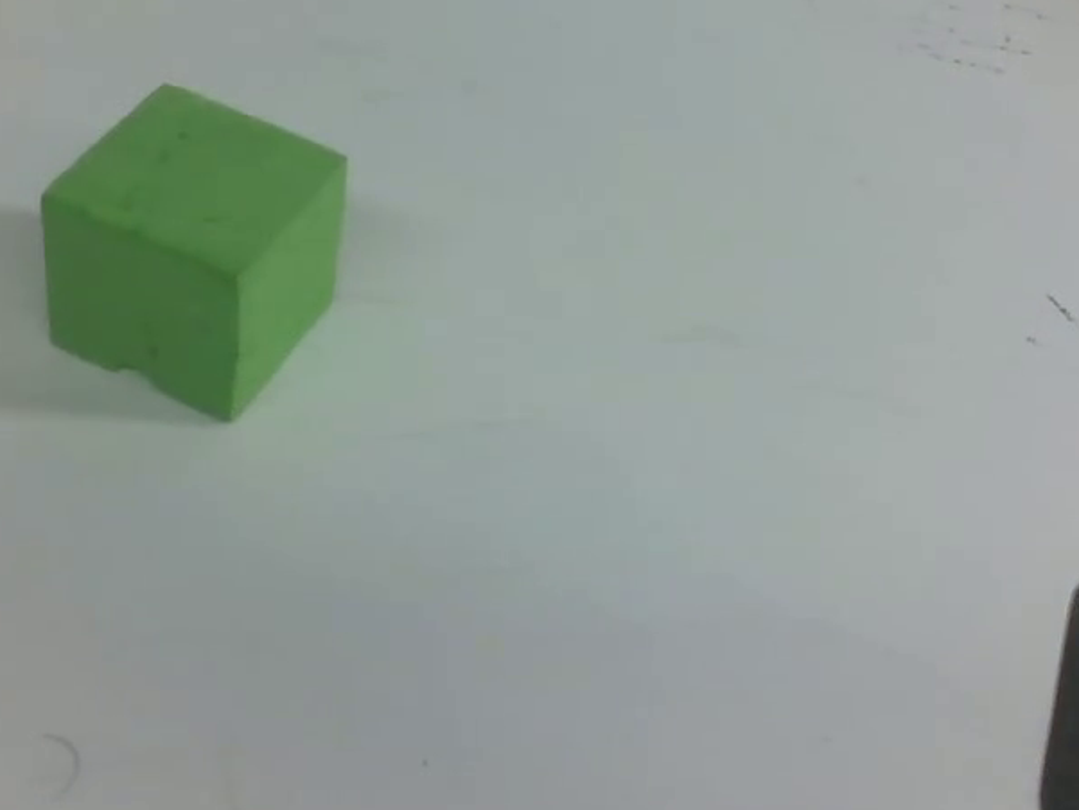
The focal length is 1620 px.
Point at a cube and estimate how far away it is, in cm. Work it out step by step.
Location: (194, 207)
Opposite edges: (132, 371), (246, 115)
Size in pixels = √((246 − 132)² + (371 − 115)²) = 280 px
Real size ≈ 4.6 cm
Depth = focal length × real size ÷ size in pixels = 1620 × 4.6 ÷ 280 = 26.6 cm
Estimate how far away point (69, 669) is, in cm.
23.0
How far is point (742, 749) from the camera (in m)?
0.24
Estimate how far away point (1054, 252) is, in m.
0.34
